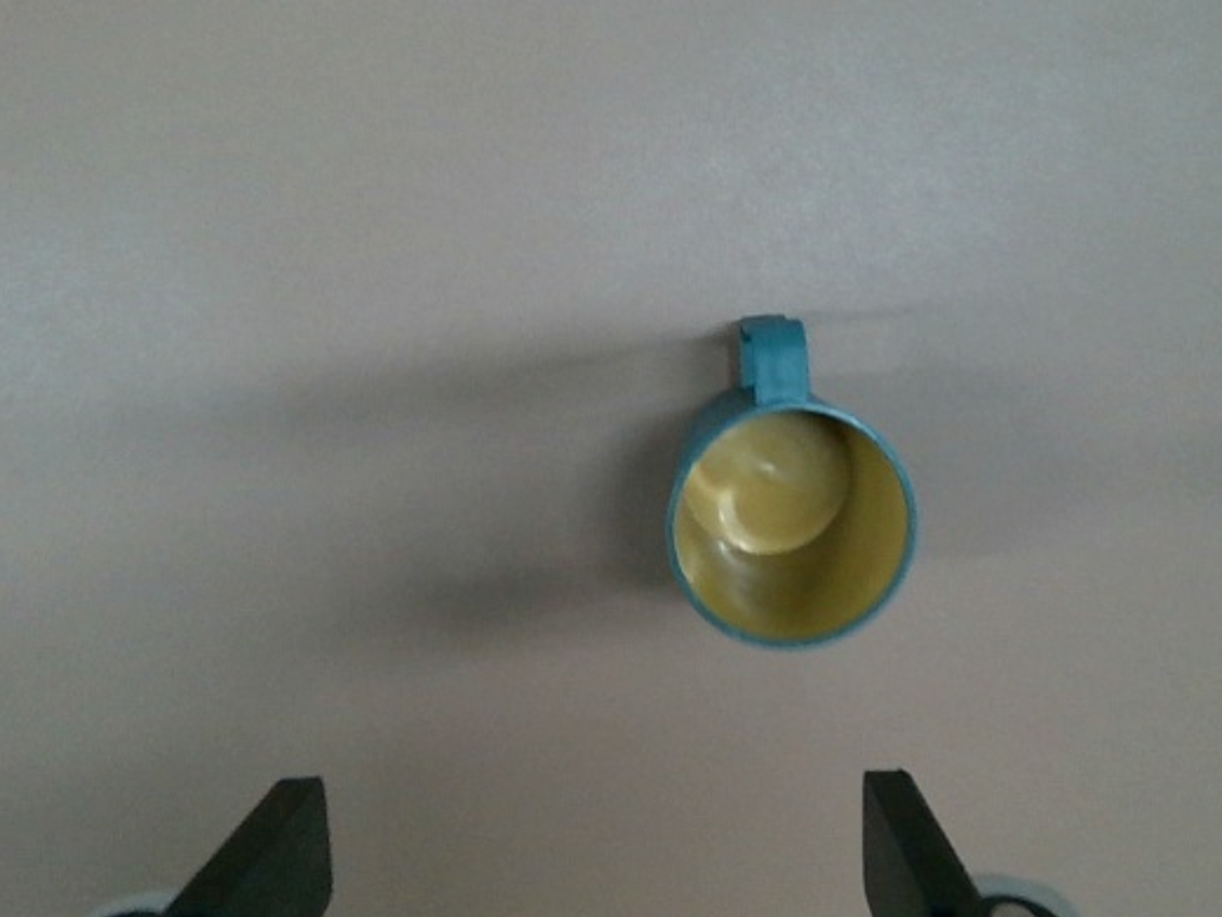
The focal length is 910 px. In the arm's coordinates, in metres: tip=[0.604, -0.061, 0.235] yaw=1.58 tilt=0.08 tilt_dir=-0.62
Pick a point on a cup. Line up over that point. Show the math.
Cup: at (790, 504)
Spot straight below the gripper: (655, 495)
Error right in the image ≈ 0.057 m
Error up in the image ≈ -0.003 m
Image right, in the arm's axes = (cos(yaw), sin(yaw)) = (cos(1.58), sin(1.58)) = (-0.009, 1.000)
Image up, in the arm's axes = (-sin(yaw), cos(yaw)) = (-1.000, -0.009)
Move = error right × image right + error up × image up = 0.057 × (-0.009, 1.000) + (-0.003) × (-1.000, -0.009) = (0.002, 0.057) m
New position = tip + move = (0.604, -0.061) + (0.002, 0.057) = (0.606, -0.004) m
Length of the move = √(0.002² + 0.057²) = 0.057 m
Lined up already (within 0.02 m)? 0.057 ≥ 0.02, so no
